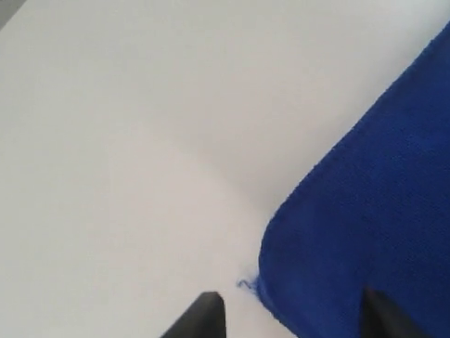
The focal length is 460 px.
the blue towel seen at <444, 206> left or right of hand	right
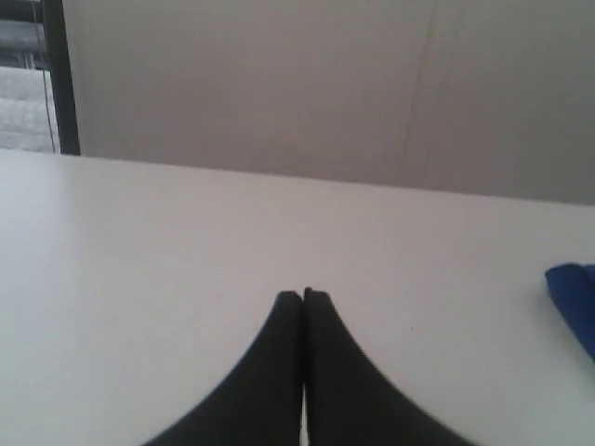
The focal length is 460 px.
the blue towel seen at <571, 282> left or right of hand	right
